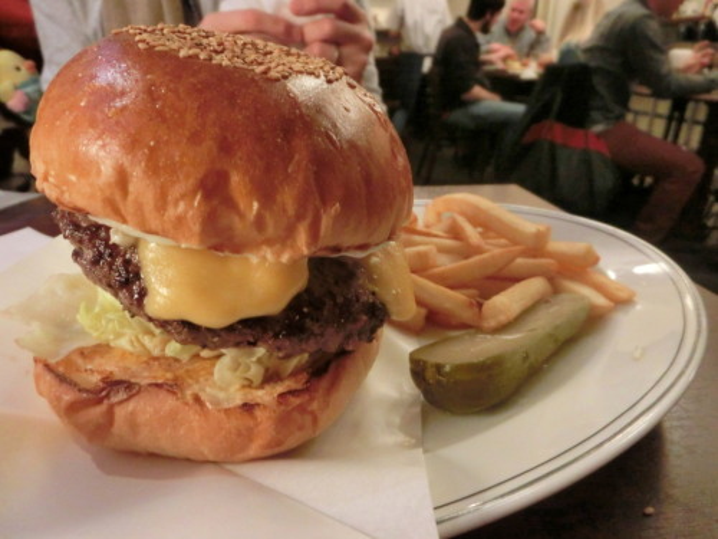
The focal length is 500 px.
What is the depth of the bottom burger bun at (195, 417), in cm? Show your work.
Opposite edges: (32, 374), (376, 359)
True size ≈ 10.7 cm
Size in pixels = √((376 − 32)² + (374 − 359)²) = 344 px
Distance from the camera = focal length × true size / size in pixels = 500 × 10.7 / 344 = 15.6 cm
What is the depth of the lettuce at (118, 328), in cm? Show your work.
Opposite edges: (9, 309), (310, 358)
True size ≈ 8.9 cm
Size in pixels = √((310 − 9)² + (358 − 309)²) = 305 px
Distance from the camera = focal length × true size / size in pixels = 500 × 8.9 / 305 = 14.6 cm
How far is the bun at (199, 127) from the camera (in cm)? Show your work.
Opposite edges: (38, 108), (412, 178)
True size ≈ 11.0 cm
Size in pixels = √((412 − 38)² + (178 − 108)²) = 380 px
Distance from the camera = focal length × true size / size in pixels = 500 × 11.0 / 380 = 14.5 cm
